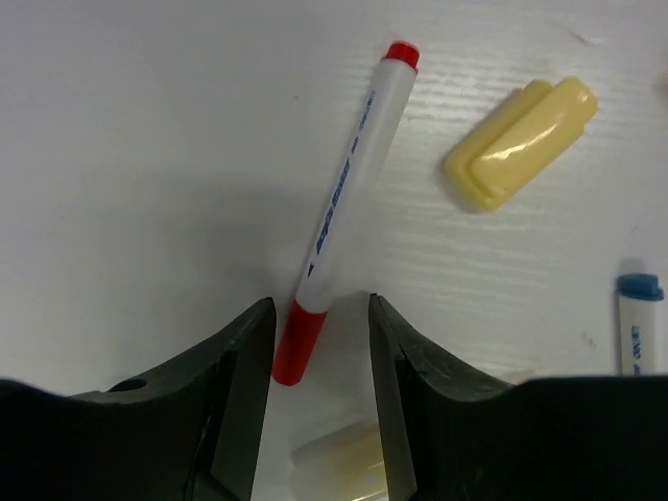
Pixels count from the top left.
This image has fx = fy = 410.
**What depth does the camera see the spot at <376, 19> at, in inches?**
5.3

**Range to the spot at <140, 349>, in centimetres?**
15.7

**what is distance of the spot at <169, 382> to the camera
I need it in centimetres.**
7.6

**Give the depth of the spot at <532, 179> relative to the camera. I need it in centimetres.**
14.4

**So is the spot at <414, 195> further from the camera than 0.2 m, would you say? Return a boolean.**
False

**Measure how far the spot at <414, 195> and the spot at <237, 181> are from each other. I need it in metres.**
0.063

